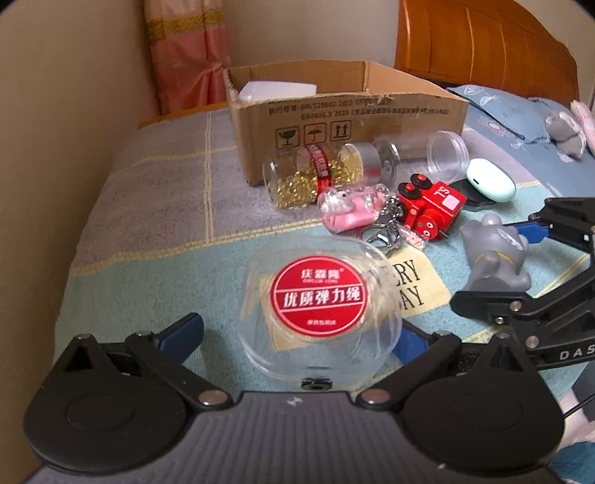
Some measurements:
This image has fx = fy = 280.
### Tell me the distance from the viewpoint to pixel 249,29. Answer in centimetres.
78.4

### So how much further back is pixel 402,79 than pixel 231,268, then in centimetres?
14.1

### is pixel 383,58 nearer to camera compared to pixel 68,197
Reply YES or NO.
NO

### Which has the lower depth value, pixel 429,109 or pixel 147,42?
pixel 429,109

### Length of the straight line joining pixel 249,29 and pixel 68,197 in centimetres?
92.5

